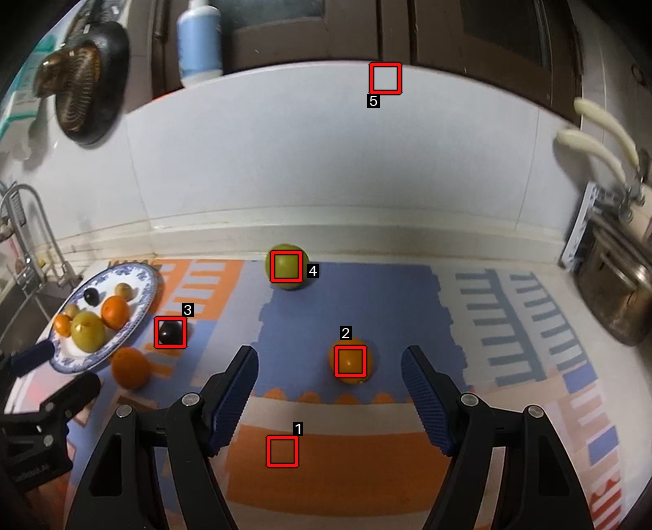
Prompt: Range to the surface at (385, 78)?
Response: Somewhere near 20.7 centimeters.

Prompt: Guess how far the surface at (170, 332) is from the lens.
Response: I'd estimate 20.2 centimeters.

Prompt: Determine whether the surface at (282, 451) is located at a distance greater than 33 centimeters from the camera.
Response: No.

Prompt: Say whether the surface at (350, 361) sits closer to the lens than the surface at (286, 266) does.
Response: Yes.

